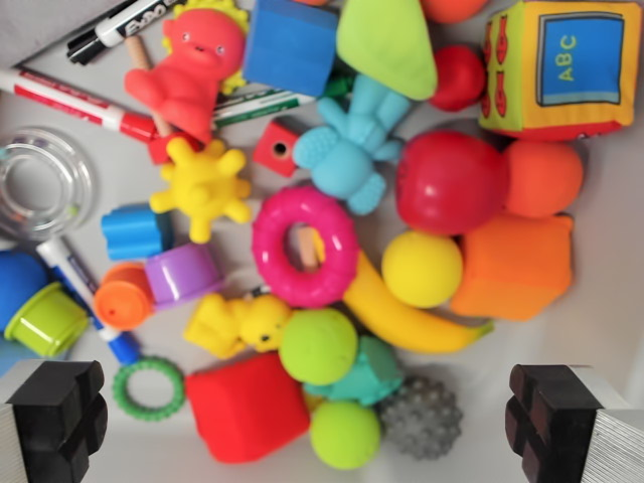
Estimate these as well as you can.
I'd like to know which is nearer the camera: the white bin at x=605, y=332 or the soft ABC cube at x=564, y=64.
The soft ABC cube
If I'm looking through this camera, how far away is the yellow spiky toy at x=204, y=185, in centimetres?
35.4 centimetres
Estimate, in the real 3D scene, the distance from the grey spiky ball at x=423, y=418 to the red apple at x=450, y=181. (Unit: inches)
7.7 inches
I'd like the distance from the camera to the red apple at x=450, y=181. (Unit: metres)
0.345 metres
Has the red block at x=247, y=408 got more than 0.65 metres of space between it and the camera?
No
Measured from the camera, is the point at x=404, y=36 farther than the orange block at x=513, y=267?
No
